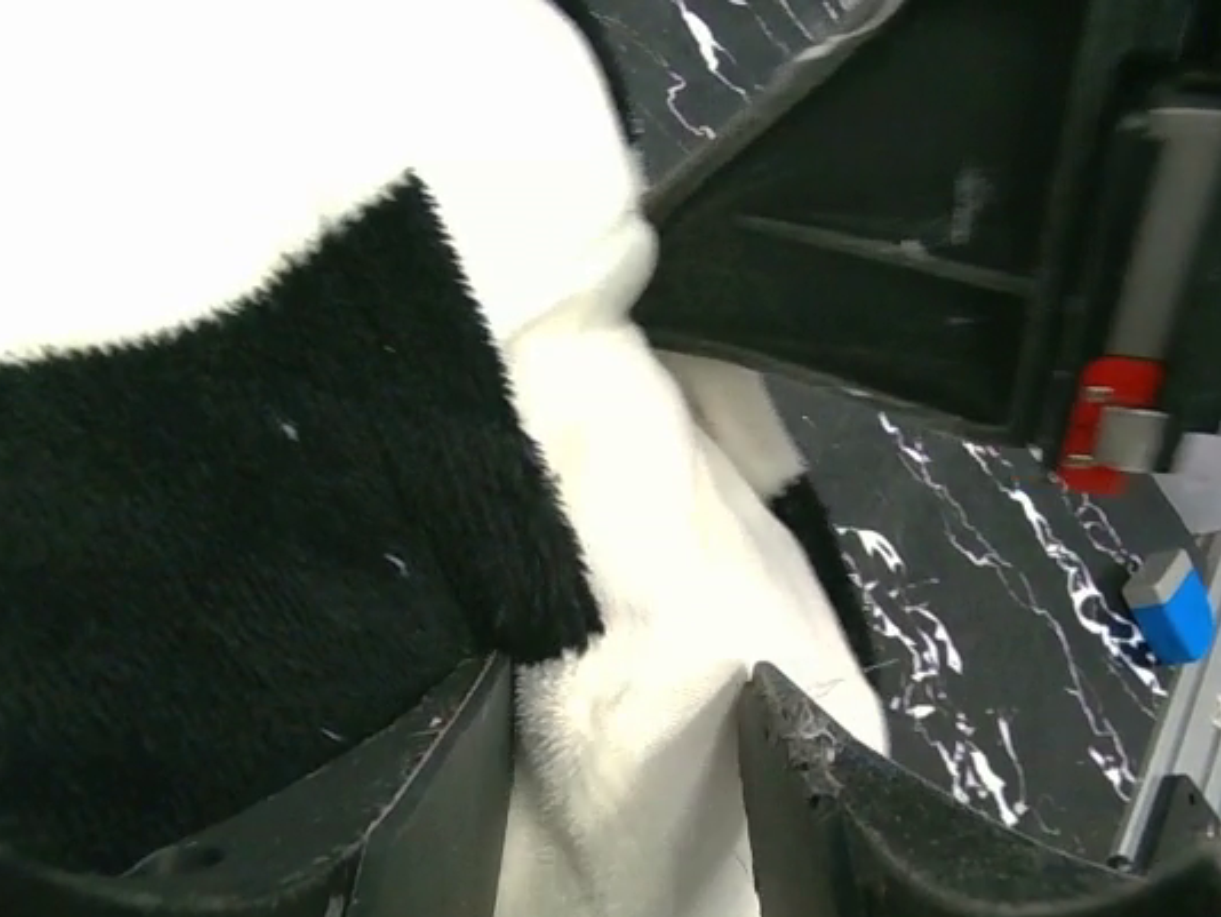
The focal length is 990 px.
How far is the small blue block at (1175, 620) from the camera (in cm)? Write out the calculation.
Actual size: about 5.9 cm
Endpoints: (1151, 554), (1191, 661)
Apparent size = sqrt((1191 - 1151)^2 + (661 - 554)^2) = 114 px
Depth = focal length * actual size / apparent size = 990 * 5.9 / 114 = 51.2 cm
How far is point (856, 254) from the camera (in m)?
0.144
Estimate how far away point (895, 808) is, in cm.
8.7
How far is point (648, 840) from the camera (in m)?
0.130
